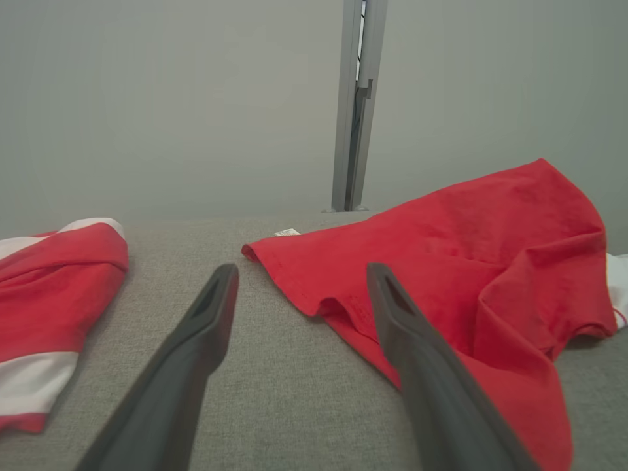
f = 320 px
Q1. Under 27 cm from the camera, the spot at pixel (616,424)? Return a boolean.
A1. true

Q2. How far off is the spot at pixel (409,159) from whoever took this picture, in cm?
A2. about 69.3 cm

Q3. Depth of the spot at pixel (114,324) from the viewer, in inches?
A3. about 9.0 in

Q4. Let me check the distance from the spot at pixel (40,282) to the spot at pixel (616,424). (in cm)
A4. about 37.2 cm

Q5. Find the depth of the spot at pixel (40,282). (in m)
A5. about 0.212 m

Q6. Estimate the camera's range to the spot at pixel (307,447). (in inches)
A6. about 6.2 in

